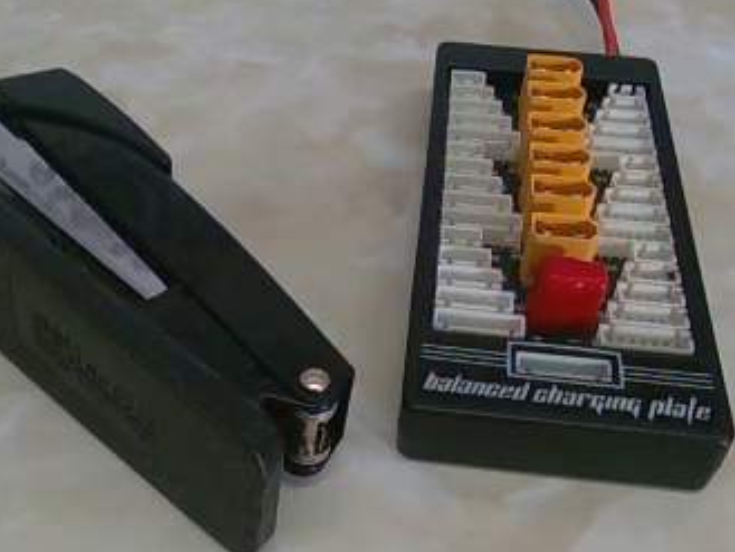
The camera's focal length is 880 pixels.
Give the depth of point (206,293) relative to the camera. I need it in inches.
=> 7.4 in
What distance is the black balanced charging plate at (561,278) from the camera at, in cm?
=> 19.6 cm
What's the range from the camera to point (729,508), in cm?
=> 18.6 cm
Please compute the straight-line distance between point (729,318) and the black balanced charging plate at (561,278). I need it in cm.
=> 5.8 cm
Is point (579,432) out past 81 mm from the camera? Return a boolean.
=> true
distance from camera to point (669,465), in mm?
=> 183 mm
